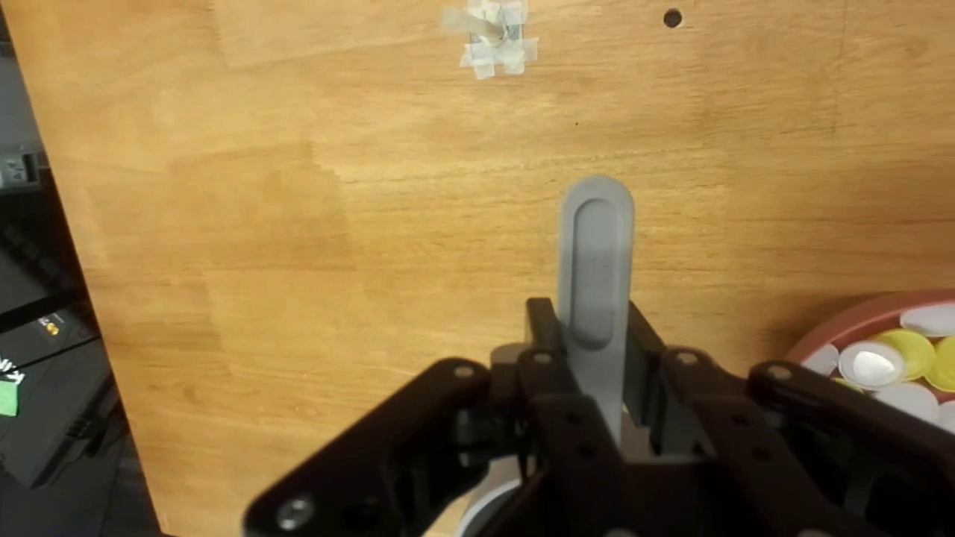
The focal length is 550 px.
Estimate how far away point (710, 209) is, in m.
0.318
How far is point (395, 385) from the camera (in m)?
0.433
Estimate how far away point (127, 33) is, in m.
0.417
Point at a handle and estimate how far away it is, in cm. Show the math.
Location: (597, 261)
Opposite edges: (557, 308), (628, 311)
Apparent span = √((628 − 557)² + (311 − 308)²) = 71 px
Physical span ≈ 1.9 cm
Depth = focal length × physical span ÷ apparent span = 550 × 1.9 ÷ 71 = 14.7 cm
